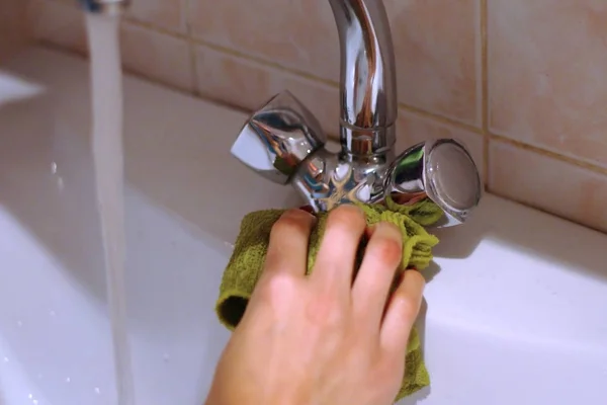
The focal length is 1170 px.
camera to the green cloth distance pls
Measure in inches. No need to be exact.
Answer: 26 inches
how far is it the faucet base at (341,179) to the green cloth at (375,213)
Measure in inches. No need to be exact.
Answer: 1 inch
the depth at the spot at (449,341)? Measure in inches. No need to be exact.
Answer: 25 inches
Let me know the depth of the faucet handle at (278,138). Measure in inches. No need to be exact.
Answer: 27 inches
I need the actual distance from the faucet handle at (278,138) to the spot at (594,233), not the on-screen one. Measure in inches. No need to be exact.
Answer: 8 inches
what is distance of the faucet base to the camera
Measure in inches. No need to be exact.
Answer: 27 inches
In this image, which is closer: the spot at (87,274) or the spot at (594,233)?
Answer: the spot at (594,233)
Please give distance of the spot at (449,341) from the spot at (87,274). Measure in inches. No need to be exact.
Answer: 12 inches
